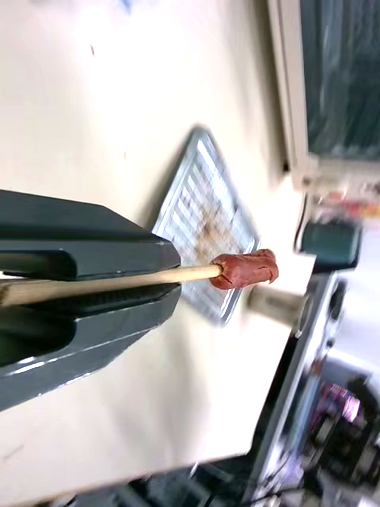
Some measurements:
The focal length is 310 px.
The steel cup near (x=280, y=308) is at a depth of 18.8 inches.
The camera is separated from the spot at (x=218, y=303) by 15.6 inches.
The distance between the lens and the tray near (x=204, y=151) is 11.4 inches.
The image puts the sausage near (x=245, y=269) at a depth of 5.6 inches.
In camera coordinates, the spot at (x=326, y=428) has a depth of 11.4 inches.
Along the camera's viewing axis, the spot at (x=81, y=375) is 2.5 inches out.
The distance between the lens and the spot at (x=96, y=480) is 11.6 inches.
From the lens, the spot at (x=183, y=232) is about 11.7 inches away.
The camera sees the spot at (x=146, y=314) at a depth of 2.9 inches.
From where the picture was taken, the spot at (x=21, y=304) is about 2.5 inches away.
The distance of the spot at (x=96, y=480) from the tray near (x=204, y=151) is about 13.0 inches.
